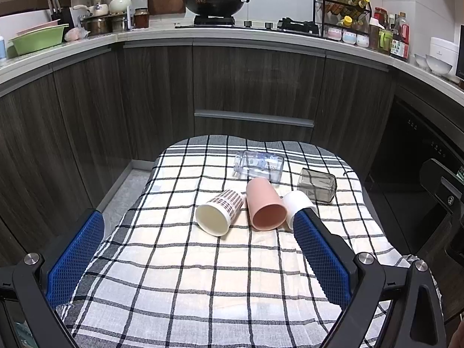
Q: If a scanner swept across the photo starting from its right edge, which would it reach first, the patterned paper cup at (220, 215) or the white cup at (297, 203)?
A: the white cup
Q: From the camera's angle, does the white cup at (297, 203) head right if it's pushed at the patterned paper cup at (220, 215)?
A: no
